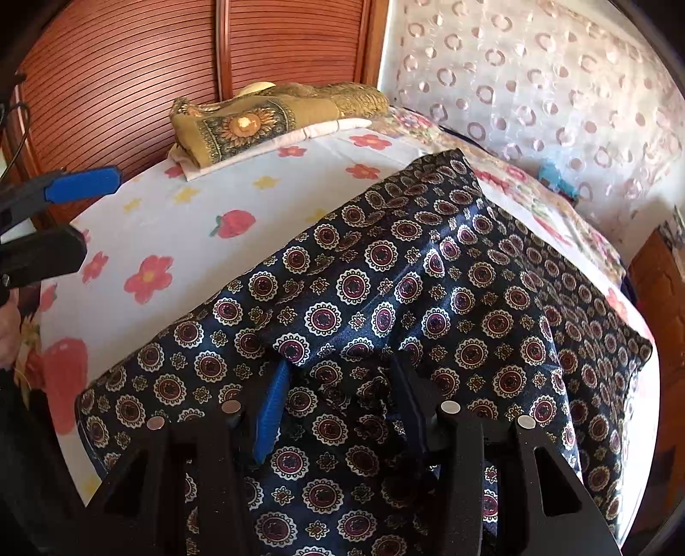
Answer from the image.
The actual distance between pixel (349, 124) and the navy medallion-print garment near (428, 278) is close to 30 centimeters.
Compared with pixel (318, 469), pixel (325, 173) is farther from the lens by 17 centimeters.
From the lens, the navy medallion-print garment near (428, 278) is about 15 centimeters away.
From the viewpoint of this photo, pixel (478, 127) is 145 centimeters away.
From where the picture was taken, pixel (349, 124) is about 33 centimeters away.
